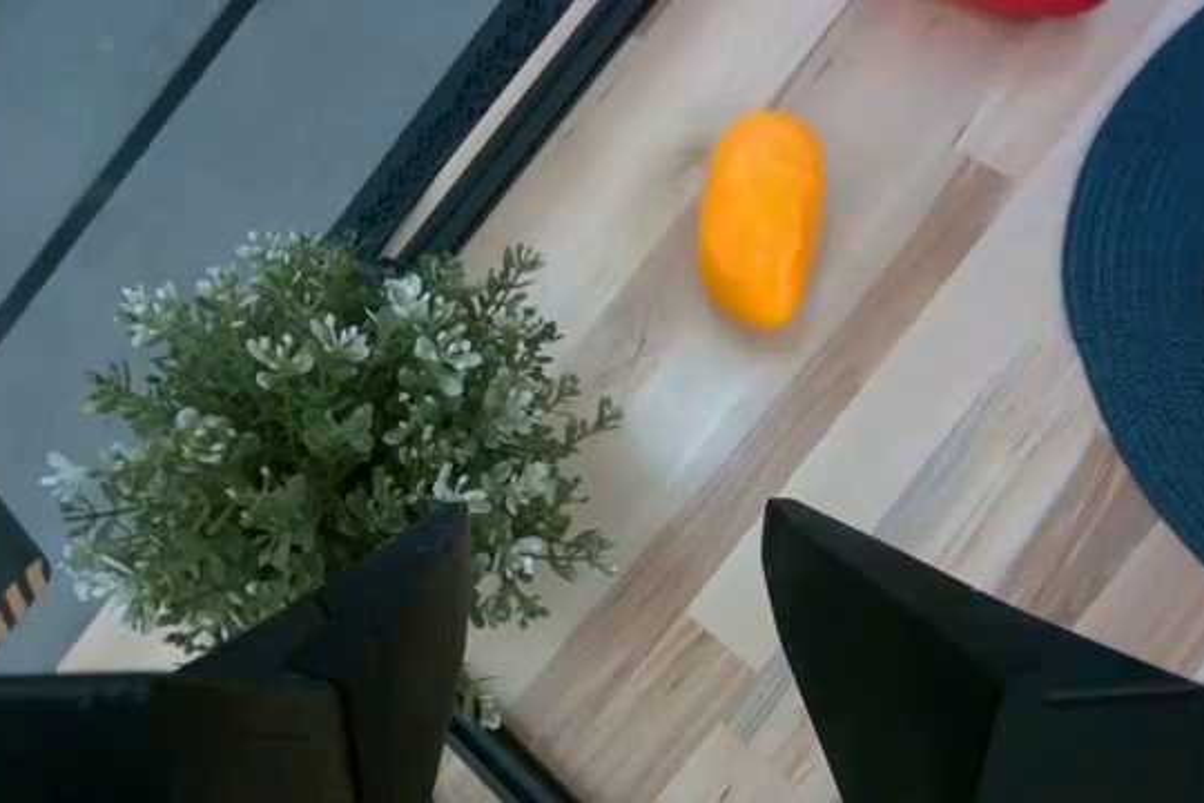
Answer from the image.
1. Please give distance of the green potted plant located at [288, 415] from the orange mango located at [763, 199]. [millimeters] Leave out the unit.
239
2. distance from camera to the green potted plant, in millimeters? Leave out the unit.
215
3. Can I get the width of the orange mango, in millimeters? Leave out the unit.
57
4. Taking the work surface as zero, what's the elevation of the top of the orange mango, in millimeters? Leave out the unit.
49
